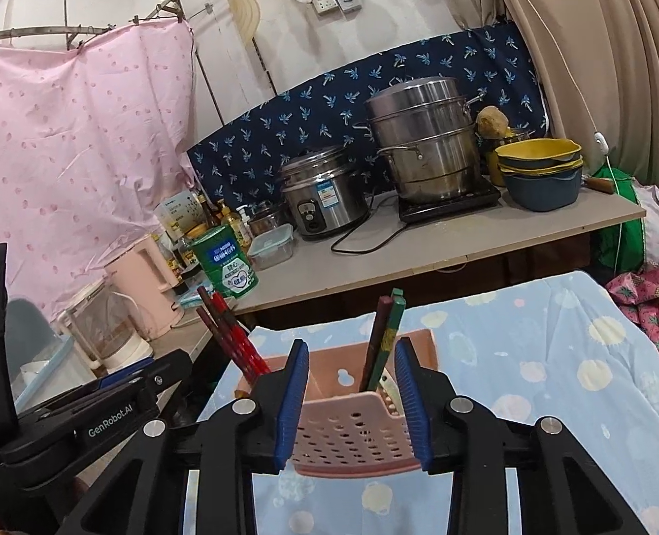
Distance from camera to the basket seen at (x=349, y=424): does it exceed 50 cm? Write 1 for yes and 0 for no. 0
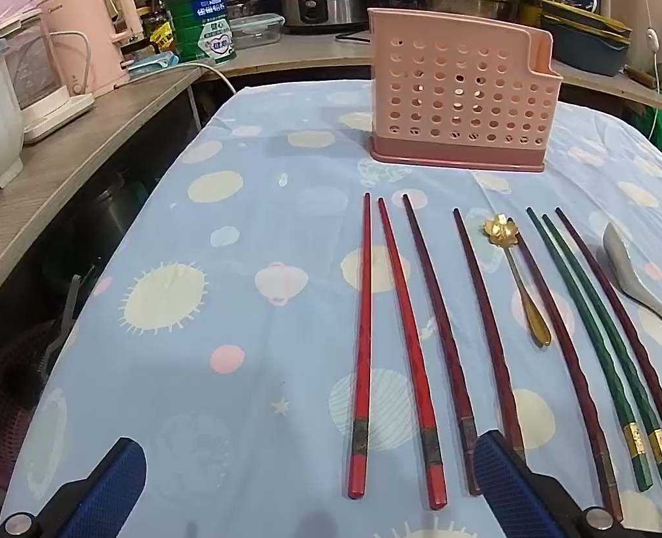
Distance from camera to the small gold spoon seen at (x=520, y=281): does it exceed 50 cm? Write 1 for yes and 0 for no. 0
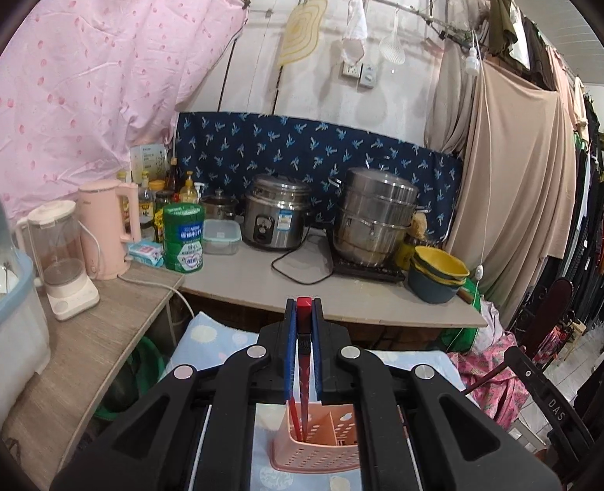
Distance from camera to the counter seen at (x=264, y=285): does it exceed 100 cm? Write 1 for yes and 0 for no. 0
